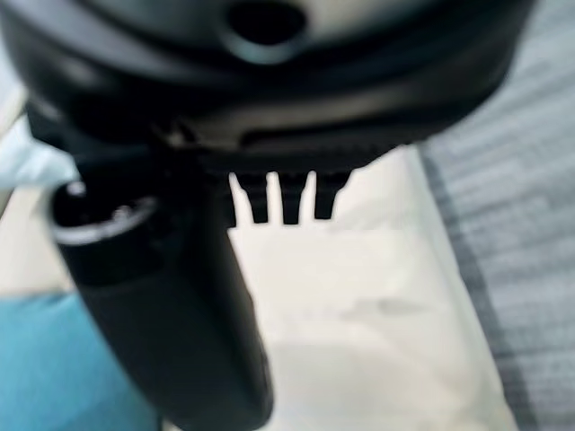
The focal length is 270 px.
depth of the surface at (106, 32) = 1.8 inches
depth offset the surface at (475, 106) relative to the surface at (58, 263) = -21.1 inches
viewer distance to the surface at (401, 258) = 11.8 inches
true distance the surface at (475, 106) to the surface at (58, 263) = 30.5 inches
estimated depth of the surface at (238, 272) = 3.1 inches
